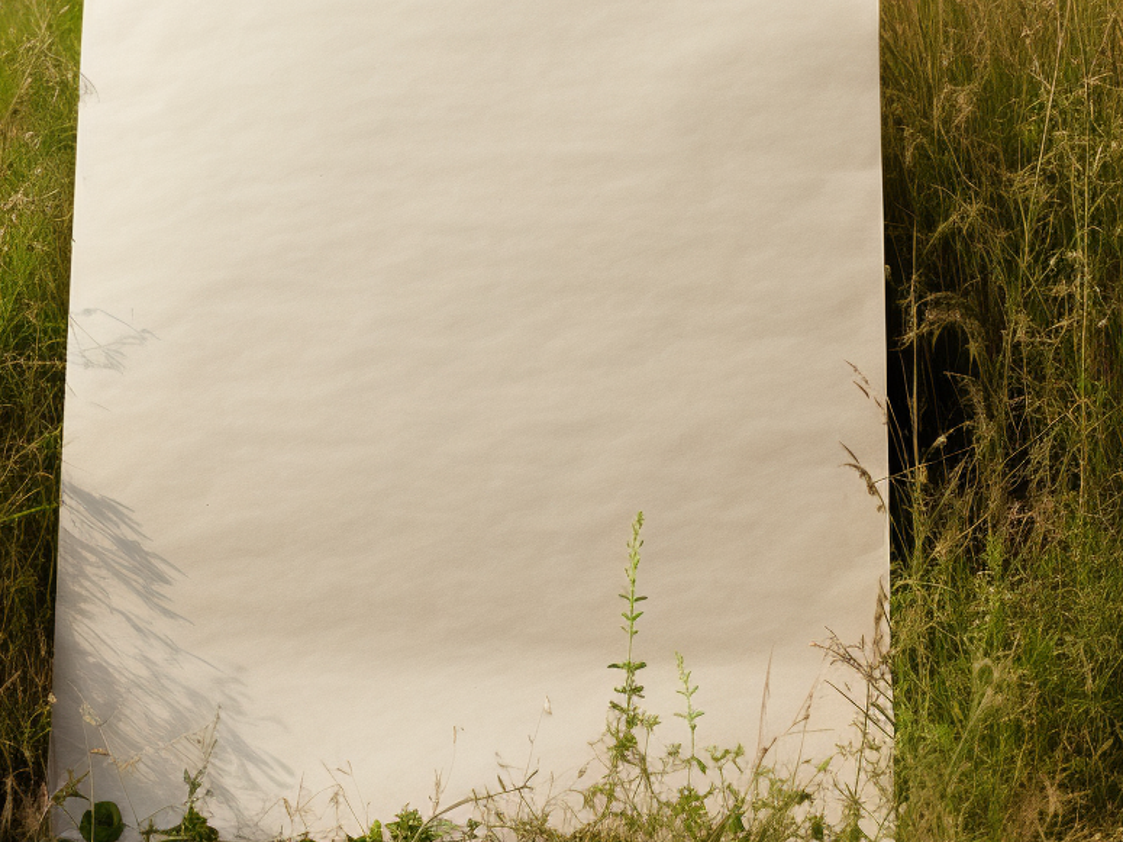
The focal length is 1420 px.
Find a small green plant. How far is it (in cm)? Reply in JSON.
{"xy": [631, 689], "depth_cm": 113.4}
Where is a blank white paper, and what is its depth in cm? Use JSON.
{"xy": [467, 307], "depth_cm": 124.7}
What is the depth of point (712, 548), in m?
1.221
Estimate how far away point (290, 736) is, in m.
1.213
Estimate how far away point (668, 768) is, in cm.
117.3
